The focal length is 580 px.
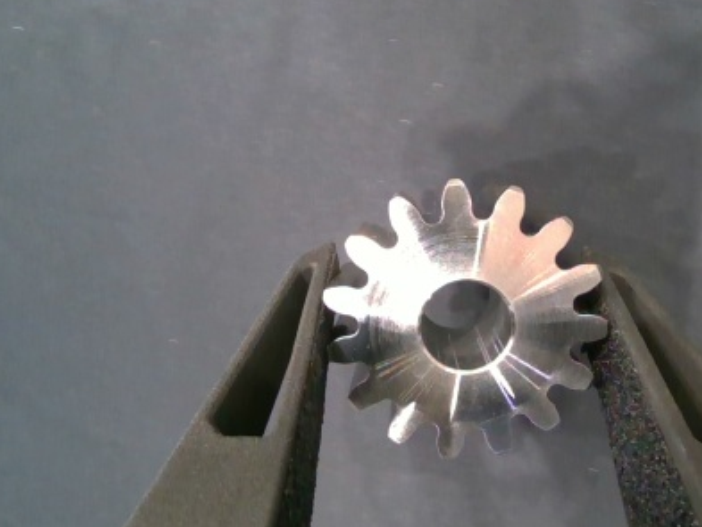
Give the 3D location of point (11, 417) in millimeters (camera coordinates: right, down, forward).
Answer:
(-122, 56, 219)

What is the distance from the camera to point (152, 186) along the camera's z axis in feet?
0.594

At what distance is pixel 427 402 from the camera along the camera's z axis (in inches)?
4.01

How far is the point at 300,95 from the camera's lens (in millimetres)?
161

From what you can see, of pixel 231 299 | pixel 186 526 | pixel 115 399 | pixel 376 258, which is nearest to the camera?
pixel 186 526

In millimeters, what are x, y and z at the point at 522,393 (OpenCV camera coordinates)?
(31, 23, 101)

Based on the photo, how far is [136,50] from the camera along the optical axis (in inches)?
6.84

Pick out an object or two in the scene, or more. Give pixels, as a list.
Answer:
- larger gear (465,320)

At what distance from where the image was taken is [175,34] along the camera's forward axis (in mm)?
169

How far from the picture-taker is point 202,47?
167 millimetres

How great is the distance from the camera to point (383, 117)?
0.154 meters

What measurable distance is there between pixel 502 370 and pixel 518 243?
23 millimetres

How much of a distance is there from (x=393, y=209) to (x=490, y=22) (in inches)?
2.75

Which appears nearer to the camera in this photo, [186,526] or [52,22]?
[186,526]

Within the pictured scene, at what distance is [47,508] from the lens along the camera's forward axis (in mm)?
223

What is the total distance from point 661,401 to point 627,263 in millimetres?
71

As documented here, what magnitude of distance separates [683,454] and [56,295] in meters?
0.192

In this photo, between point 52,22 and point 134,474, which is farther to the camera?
point 134,474
